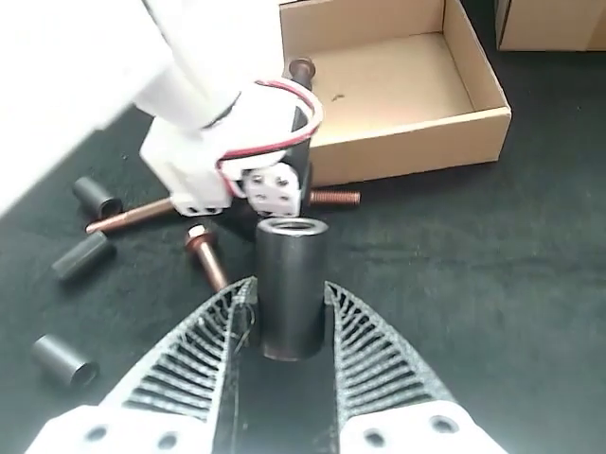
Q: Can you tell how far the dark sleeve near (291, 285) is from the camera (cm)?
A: Approx. 11.6 cm.
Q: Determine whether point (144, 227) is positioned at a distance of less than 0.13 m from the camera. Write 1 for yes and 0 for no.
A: 0
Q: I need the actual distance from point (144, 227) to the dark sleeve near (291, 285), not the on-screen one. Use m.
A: Approx. 0.207 m.
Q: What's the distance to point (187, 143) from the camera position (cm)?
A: Approx. 17.2 cm.
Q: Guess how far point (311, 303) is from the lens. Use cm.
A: Approx. 11.9 cm.
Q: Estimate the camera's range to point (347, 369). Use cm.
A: Approx. 9.4 cm.
